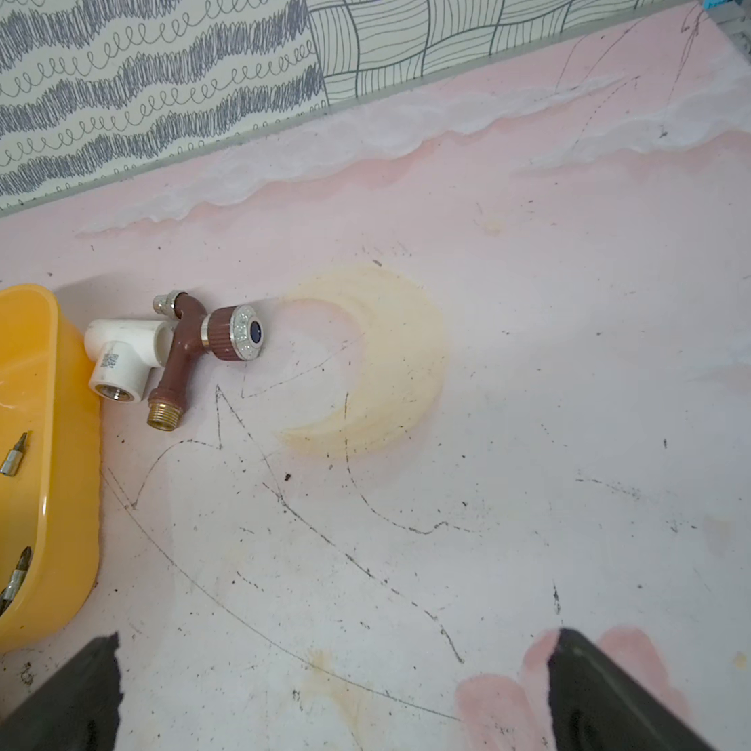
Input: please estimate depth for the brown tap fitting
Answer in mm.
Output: 321
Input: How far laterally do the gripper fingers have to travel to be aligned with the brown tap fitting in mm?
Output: left: 76
